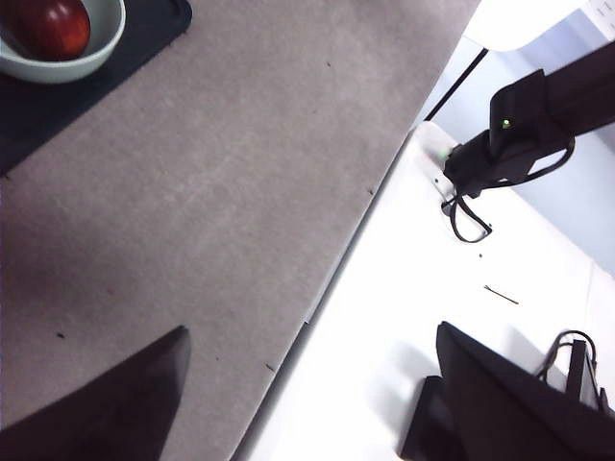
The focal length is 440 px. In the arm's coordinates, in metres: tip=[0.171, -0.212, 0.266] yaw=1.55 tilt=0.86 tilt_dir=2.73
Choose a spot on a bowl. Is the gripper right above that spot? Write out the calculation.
Bowl: at (75, 69)
Where the gripper would land: (183, 393)
Gap right in the picture ≈ -0.112 m
Gap up in the picture ≈ 0.221 m
Picture right, in the arm's axes = (cos(yaw), sin(yaw)) = (cos(1.55), sin(1.55)) = (0.021, 1.000)
Picture up, in the arm's axes = (-sin(yaw), cos(yaw)) = (-1.000, 0.021)
Move = gap right × picture right + gap up × picture up = -0.112 × (0.021, 1.000) + 0.221 × (-1.000, 0.021) = (-0.223, -0.107) m
New position = tip + move = (0.171, -0.212) + (-0.223, -0.107) = (-0.052, -0.319) m
Length of the move = √((-0.223)² + (-0.107)²) = 0.247 m
Lined up (within 0.02 m)? 0.247 ≥ 0.02, so no
